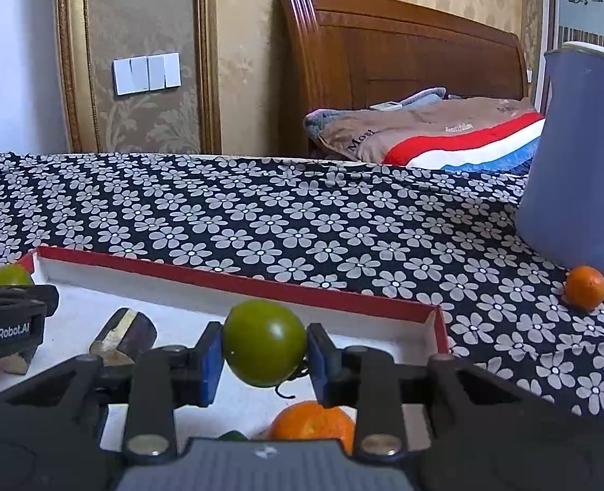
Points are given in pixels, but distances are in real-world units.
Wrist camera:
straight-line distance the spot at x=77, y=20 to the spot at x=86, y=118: 25 cm
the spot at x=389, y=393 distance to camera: 8 cm
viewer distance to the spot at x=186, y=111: 100 cm
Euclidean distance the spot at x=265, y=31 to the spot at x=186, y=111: 36 cm
